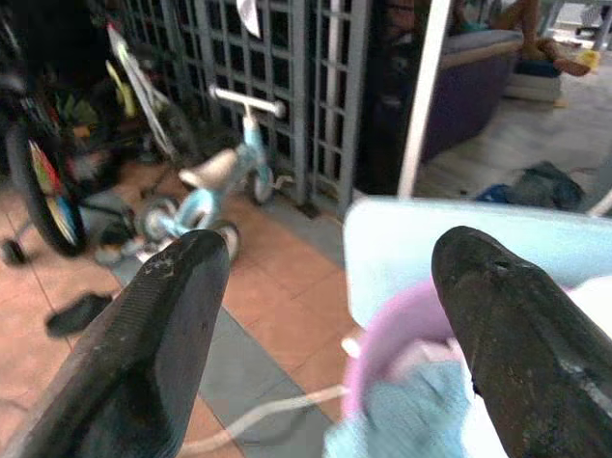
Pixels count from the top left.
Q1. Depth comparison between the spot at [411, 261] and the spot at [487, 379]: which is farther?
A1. spot at [411, 261]

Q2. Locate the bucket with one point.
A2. [393, 341]

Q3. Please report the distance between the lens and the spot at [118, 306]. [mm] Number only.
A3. 65

